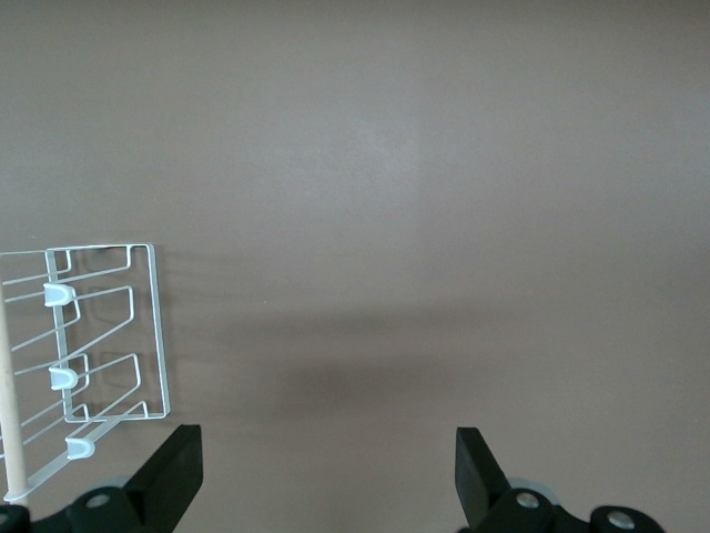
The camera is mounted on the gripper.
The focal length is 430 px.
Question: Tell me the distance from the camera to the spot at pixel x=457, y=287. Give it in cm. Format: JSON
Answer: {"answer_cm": 54.1}

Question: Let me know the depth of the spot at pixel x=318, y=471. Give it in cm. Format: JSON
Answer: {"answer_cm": 57.0}

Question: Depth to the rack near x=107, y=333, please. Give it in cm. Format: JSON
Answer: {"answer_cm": 54.7}

